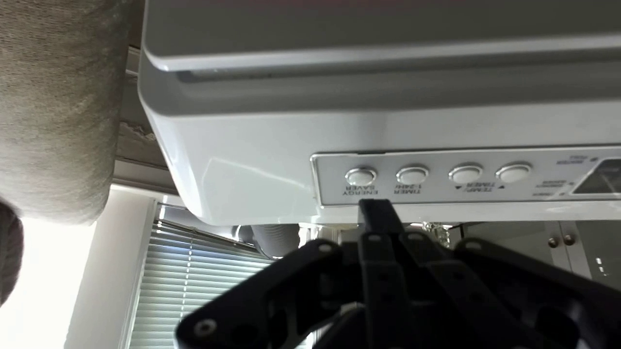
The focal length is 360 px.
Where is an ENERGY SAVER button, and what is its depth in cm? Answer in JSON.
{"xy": [361, 178], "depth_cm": 18.2}
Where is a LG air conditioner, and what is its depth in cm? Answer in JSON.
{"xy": [252, 162], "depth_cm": 17.8}
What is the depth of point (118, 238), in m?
1.038
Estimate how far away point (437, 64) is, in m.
0.144
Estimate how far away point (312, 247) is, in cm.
11.9
